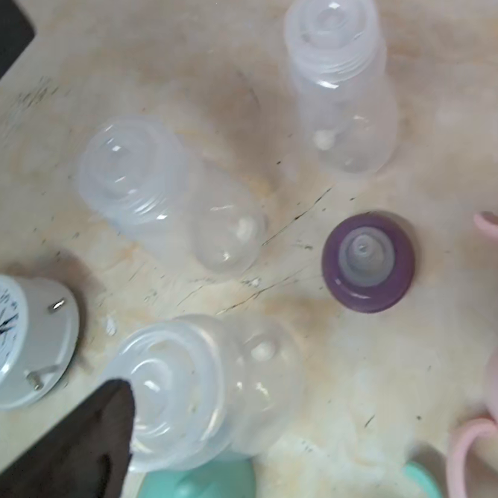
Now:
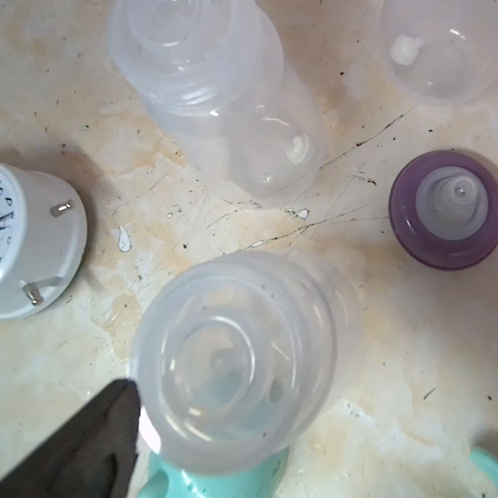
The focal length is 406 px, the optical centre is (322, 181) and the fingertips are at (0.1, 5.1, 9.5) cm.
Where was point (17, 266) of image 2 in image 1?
[21, 358]
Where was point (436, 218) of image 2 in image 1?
[354, 271]
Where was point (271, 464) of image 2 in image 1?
[234, 496]
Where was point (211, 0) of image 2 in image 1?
[143, 146]
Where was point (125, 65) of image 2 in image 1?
[88, 197]
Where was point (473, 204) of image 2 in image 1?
[377, 255]
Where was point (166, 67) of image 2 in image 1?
[118, 194]
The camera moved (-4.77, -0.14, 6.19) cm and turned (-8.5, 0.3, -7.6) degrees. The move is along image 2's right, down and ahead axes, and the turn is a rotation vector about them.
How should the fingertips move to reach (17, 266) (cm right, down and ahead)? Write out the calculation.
In image 1: (21, 358)
Lens distortion: small, but non-square pixels can throw off triangulation
Estimated depth ≈ 21.5 cm
Right of the camera ≈ -16.3 cm
Down from the camera ≈ 4.2 cm
Offset = (right, down, depth) - fingertips = (-16.3, 4.2, 21.5) - (0.1, 5.1, 9.5) = (-16.4, -0.9, 12.0) cm
Would the fingertips close on that exact spot? no
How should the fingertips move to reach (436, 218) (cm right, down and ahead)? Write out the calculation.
In image 1: (354, 271)
Lens distortion: small
Corrected for the turn = (354, 271) rotated by (8.5, -0.3, 7.6) degrees = (343, 213)
Parallax in x = 343 - 436 = -93 px
Pixels from centre = 343 - 322 = 21 px
Depth = (focal length × move right - pixels from centre × move ahead) / parallax = (406 × (-4.77) - 21 × 6.19) / (-93) = (-1936.62 - 129.99) / (-93) = -2066.61 / (-93) = 22.2 cm
Right of the camera = (x - centre x) × depth / focal length = (436 - 322) × 22.2 / 406 = 6.2 cm
Down from the camera = (y - centre y) × depth / focal length = (218 - 181) × 22.2 / 406 = 2.0 cm
Offset = (right, down, depth) - fingertips = (6.2, 2.0, 22.2) - (0.1, 5.1, 9.5) = (6.1, -3.1, 12.7) cm
Would the fingertips close on that exact spot? no
